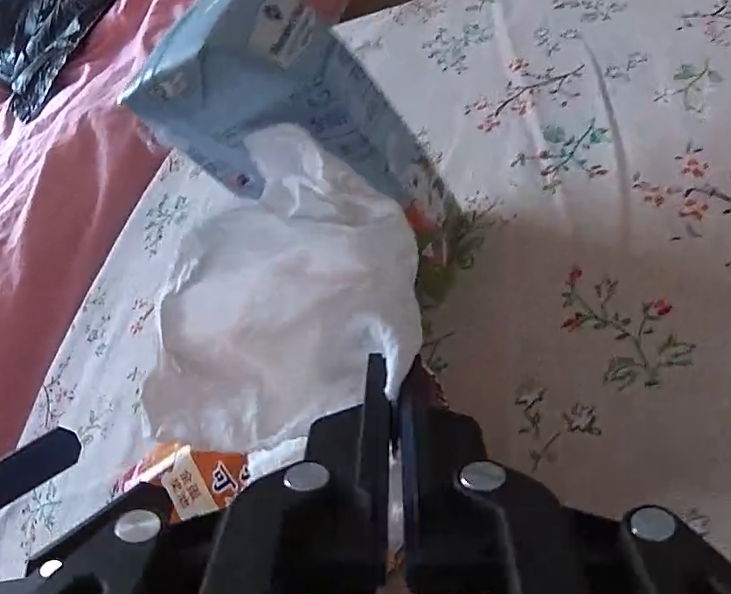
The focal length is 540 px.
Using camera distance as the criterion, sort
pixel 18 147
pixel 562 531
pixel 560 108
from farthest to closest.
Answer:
1. pixel 18 147
2. pixel 560 108
3. pixel 562 531

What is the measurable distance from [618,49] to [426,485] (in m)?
0.239

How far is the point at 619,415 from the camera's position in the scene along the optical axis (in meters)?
0.145

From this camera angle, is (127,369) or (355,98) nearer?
(355,98)

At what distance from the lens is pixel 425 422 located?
9.9cm

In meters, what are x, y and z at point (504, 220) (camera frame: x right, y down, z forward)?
(0.055, -0.030, 0.209)

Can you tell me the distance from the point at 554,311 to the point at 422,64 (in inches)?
7.72

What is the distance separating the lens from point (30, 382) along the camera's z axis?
0.320m

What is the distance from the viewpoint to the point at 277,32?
0.140 metres

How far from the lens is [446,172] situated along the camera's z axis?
24.1cm

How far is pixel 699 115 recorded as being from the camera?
182mm

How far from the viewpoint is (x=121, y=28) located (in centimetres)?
58.6

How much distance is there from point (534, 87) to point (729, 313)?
15.4 cm

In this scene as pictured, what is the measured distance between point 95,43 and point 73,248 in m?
0.397

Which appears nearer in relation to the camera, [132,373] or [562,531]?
[562,531]

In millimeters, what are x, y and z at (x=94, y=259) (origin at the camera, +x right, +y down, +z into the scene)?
(-203, -24, 368)

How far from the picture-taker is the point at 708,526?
0.113m

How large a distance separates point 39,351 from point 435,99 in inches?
12.24

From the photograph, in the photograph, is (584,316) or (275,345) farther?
(584,316)

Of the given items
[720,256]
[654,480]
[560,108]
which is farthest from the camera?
[560,108]

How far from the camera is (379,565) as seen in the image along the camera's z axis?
0.236 ft

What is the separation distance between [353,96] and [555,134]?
0.346 ft

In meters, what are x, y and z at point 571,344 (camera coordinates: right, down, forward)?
(0.066, 0.016, 0.166)
